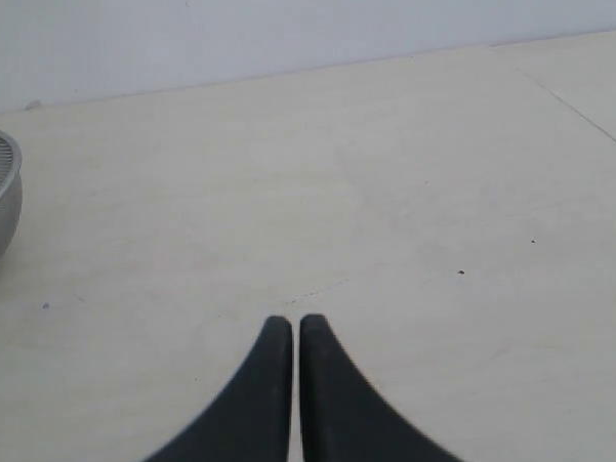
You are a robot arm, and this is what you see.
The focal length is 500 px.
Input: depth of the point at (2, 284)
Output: around 39.4 centimeters
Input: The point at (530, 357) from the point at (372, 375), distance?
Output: around 9.7 centimeters
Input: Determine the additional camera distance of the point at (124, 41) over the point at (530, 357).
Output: around 27.5 centimeters
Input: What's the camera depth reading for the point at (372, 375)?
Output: around 31.1 centimeters
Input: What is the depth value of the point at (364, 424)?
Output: around 7.4 centimeters
